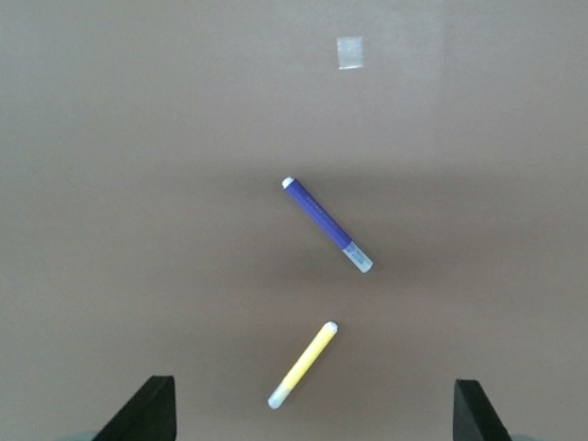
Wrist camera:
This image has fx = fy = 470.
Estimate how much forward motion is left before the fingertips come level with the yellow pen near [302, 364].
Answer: 37.4 cm.
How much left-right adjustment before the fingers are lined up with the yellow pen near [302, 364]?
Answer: 4.1 cm left.
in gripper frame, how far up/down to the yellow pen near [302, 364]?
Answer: 15.0 cm down.
